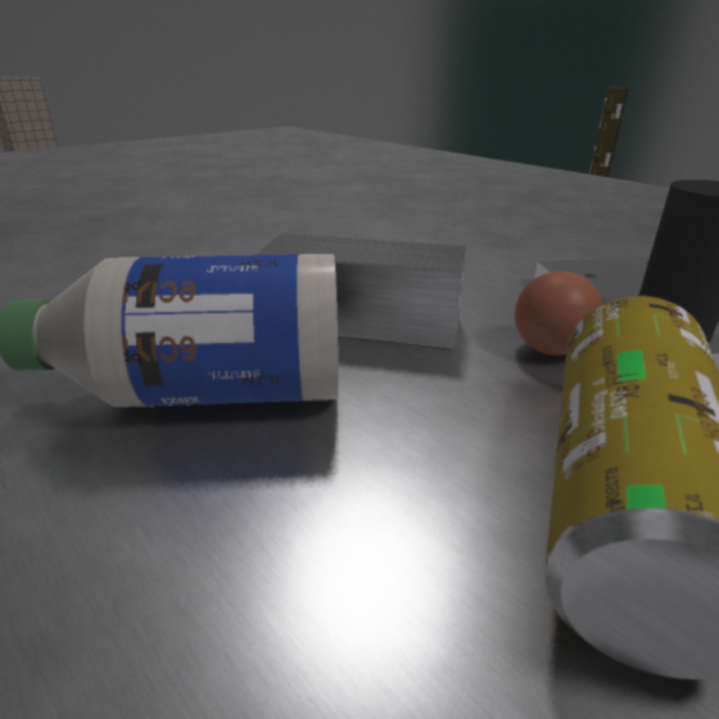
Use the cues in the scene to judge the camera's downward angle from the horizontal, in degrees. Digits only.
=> 30
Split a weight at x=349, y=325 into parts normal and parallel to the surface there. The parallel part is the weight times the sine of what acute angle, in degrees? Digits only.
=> 90
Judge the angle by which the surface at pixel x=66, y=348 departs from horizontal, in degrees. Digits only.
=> 79
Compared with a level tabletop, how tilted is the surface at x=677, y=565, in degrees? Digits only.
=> 90
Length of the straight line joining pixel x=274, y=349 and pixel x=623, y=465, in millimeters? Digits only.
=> 125
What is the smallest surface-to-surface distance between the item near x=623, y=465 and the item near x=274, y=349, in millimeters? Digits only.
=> 84
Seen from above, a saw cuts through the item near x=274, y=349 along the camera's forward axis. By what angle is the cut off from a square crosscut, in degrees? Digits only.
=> 4
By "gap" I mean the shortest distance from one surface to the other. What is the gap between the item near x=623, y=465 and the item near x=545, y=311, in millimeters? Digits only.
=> 19
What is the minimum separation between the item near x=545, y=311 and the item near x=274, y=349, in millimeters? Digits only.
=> 94
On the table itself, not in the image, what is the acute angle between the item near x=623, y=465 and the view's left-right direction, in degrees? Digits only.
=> 69
